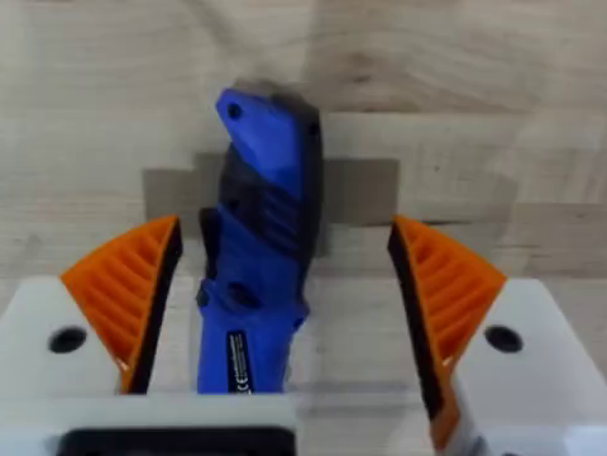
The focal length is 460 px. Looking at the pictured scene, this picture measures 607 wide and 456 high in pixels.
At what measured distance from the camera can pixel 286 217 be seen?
196 mm

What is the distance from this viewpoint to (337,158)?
22.4cm

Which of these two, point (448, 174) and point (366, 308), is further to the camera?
point (366, 308)

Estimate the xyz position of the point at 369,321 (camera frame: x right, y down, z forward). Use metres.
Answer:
(0.037, 0.052, 0.263)

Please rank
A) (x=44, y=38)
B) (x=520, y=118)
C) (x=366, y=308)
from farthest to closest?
(x=366, y=308)
(x=520, y=118)
(x=44, y=38)

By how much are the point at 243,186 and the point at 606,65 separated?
17.0 centimetres

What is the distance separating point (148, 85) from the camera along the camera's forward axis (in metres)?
0.206

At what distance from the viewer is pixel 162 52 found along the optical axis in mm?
200

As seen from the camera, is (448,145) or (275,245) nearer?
(275,245)

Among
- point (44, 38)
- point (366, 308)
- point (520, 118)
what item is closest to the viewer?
point (44, 38)

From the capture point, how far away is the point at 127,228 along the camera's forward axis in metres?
0.233

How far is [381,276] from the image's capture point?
252 millimetres

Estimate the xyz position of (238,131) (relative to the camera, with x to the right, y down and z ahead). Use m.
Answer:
(-0.029, -0.043, 0.201)

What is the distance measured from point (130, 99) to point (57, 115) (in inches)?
1.42

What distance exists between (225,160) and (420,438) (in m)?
0.219

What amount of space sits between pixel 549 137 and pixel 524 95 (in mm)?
25

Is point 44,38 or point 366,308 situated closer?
point 44,38

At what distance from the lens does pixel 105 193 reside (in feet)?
0.737

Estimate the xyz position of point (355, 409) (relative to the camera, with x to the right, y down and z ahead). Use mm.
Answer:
(32, 112, 290)

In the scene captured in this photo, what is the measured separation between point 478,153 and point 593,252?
0.087 metres

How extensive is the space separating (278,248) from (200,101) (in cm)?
7.7

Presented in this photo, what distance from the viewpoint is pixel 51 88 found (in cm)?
20.3

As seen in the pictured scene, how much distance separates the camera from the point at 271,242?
0.652 ft
